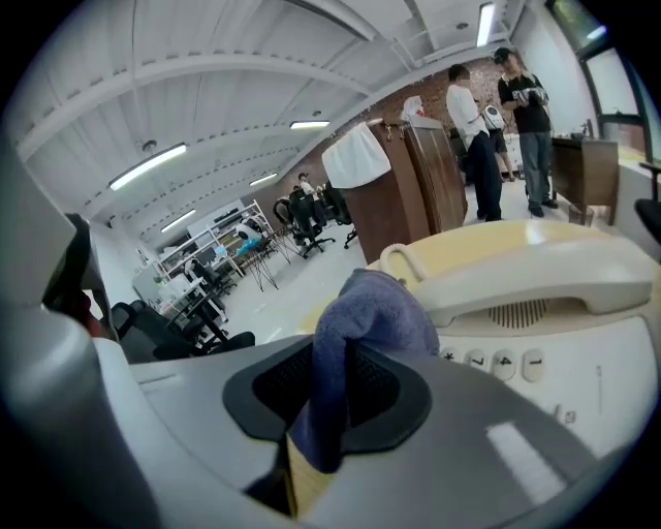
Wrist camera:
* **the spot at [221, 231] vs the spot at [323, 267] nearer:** the spot at [323, 267]
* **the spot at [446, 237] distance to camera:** 0.25 metres
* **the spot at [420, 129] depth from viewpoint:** 0.66 metres
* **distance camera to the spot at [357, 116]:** 3.08 metres
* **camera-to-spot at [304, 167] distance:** 4.64 metres
